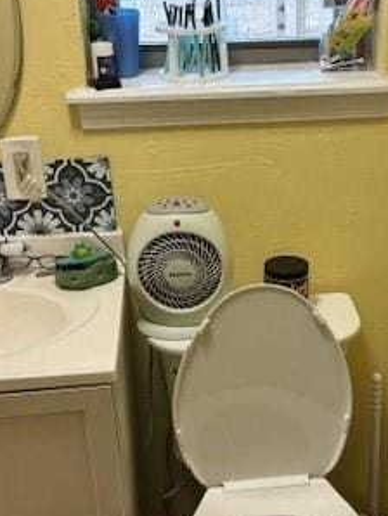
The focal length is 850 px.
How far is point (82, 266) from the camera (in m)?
1.719
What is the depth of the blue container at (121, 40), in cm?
172.6
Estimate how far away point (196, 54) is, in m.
1.751
